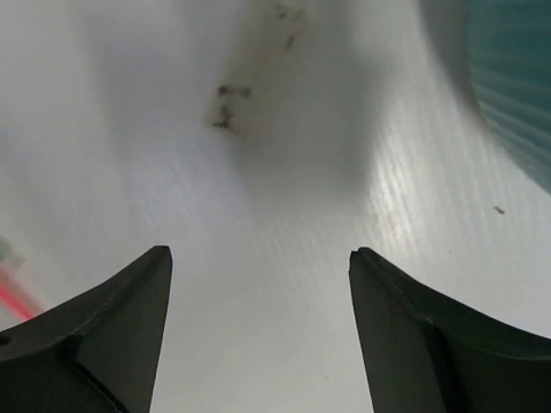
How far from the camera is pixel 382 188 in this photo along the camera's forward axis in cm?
19.3

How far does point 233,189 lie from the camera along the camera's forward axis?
19.7cm

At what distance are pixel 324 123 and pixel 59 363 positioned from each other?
14.0cm

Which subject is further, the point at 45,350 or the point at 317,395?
the point at 317,395

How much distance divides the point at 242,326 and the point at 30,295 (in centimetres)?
10.7

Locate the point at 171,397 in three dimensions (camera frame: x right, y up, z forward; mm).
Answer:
(-56, -102, 243)

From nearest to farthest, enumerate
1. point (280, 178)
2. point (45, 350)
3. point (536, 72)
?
1. point (45, 350)
2. point (536, 72)
3. point (280, 178)

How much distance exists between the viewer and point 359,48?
17.2 centimetres

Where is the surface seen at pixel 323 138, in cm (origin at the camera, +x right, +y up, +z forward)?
(2.0, 2.8, 18.6)

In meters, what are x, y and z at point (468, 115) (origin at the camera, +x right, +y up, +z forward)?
(0.077, 0.036, 0.179)

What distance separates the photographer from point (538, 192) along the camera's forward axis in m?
0.190

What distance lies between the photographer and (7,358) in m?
0.057

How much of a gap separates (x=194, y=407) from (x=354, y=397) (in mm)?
85

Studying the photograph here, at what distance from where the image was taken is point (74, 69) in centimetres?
18.1

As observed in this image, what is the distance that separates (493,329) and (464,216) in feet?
0.410

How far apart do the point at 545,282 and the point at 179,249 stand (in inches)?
6.56

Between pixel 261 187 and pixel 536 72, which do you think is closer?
pixel 536 72

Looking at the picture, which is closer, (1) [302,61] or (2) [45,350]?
(2) [45,350]

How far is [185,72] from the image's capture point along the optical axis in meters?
0.179

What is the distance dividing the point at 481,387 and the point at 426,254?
0.147 m

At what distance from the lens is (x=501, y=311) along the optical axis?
212mm

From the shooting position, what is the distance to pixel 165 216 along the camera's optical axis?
0.203 metres

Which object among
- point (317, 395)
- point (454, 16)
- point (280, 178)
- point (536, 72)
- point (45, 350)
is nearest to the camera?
point (45, 350)
